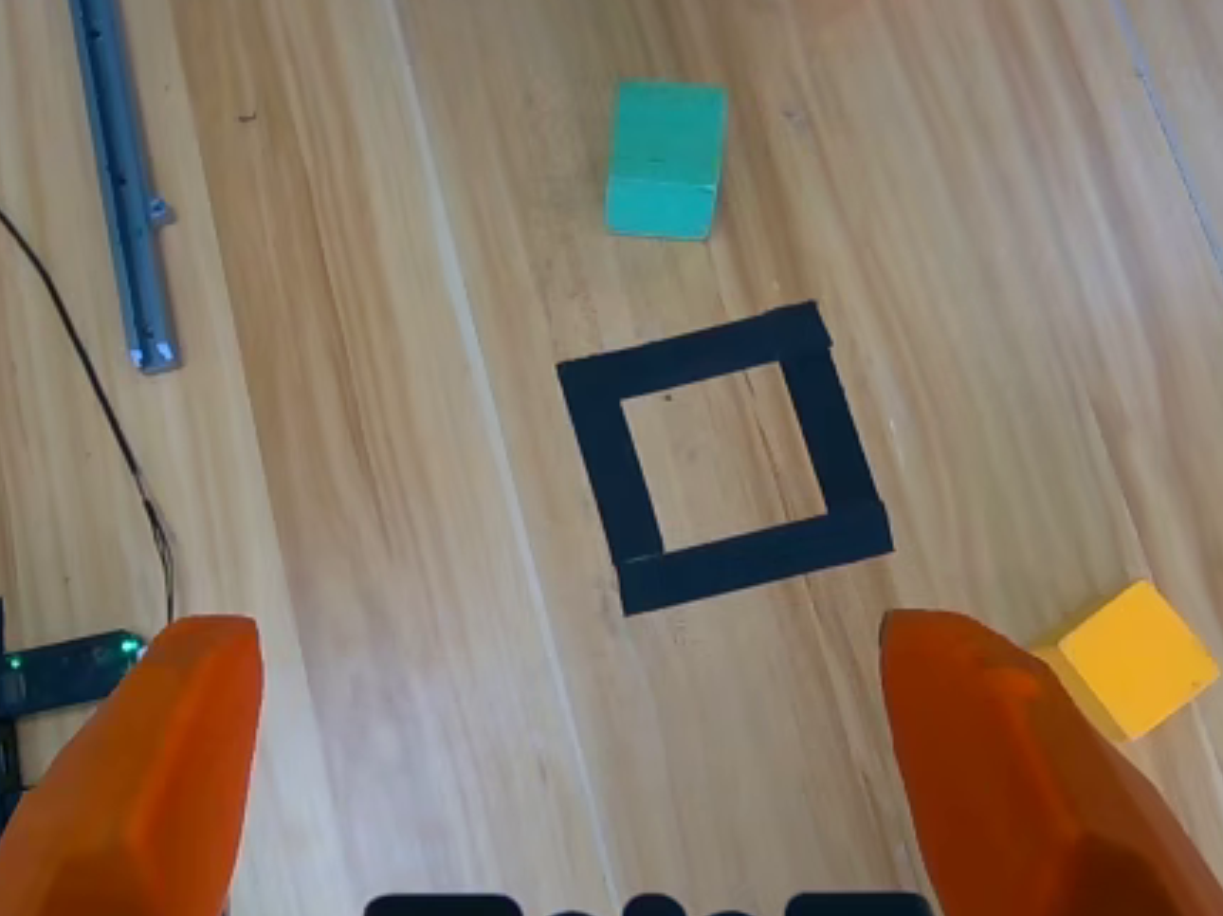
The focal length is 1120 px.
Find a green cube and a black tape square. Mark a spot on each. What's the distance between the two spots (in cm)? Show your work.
Green cube: pixel (672, 123), depth ≈ 40.2 cm
Black tape square: pixel (658, 578), depth ≈ 41.2 cm
Offset in the image plane ≈ 16.5 cm
Depth offset = 41.2 − 40.2 = 1.0 cm
Total distance = √(offset in the image plane² + depth offset²) = √(16.5² + 1.0²) = 16.5 cm
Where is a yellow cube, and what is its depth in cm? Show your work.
Location: (1133, 664)
Opposite edges: (1093, 615), (1171, 714)
Span in the image = √((1171 − 1093)² + (714 − 615)²) = 126 px
Actual span ≈ 3.9 cm
Distance = focal length × actual span / span in the image = 1120 × 3.9 / 126 = 34.7 cm
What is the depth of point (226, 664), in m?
0.127
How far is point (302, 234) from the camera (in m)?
0.445
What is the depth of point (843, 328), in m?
0.427
